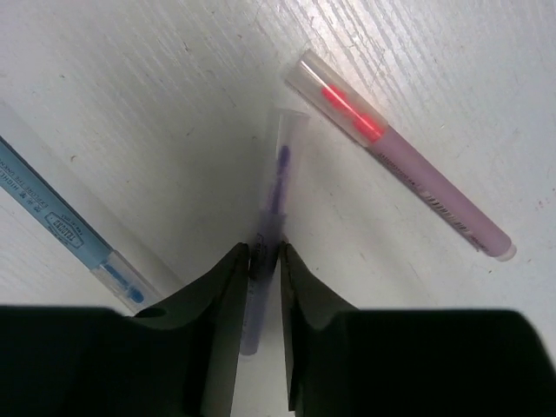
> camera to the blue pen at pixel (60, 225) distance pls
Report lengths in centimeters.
about 14.0 centimeters
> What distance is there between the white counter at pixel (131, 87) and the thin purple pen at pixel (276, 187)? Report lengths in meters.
about 0.065 meters
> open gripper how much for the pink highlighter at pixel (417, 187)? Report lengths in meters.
about 0.013 meters
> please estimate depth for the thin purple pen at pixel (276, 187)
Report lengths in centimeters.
about 13.7 centimeters
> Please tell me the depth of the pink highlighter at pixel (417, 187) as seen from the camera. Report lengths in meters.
about 0.138 meters
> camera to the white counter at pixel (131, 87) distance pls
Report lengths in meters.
about 0.121 meters
